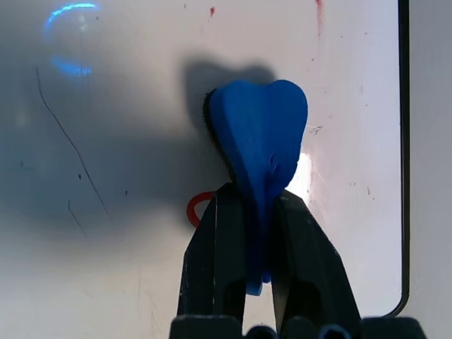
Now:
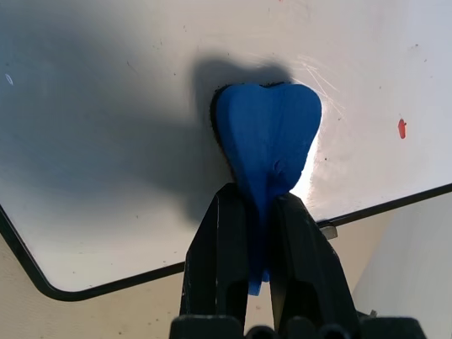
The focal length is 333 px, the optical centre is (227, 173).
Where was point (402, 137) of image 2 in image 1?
hidden
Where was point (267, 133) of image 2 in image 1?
moved
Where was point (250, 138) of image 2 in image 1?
moved
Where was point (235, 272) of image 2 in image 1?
on the gripper
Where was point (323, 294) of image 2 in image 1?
on the gripper
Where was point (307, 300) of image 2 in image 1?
on the gripper
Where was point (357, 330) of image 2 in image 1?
on the gripper
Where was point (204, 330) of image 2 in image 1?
on the gripper
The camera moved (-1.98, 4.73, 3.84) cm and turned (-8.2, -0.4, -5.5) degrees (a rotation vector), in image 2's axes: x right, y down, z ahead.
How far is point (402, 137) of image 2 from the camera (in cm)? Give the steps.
In image 1: hidden, so can't triangulate
Estimated depth ≈ 13.9 cm
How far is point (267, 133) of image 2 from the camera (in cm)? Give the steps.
In image 1: it moved, so can't triangulate
Estimated depth ≈ 10.3 cm
